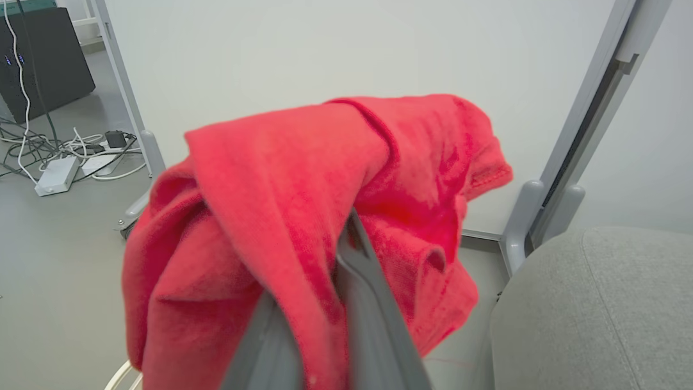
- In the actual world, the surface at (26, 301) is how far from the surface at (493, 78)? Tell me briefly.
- About 1.099 metres, straight-line.
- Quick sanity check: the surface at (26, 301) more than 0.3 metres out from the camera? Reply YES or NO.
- YES
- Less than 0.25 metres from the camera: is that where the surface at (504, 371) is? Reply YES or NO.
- NO
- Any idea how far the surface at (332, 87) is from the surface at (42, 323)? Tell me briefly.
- Approximately 0.795 metres.
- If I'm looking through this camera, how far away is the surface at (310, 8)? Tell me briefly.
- 0.566 metres.
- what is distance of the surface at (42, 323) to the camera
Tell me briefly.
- About 0.606 metres.
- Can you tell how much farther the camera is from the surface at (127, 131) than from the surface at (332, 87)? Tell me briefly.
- The gap is 0.686 metres.
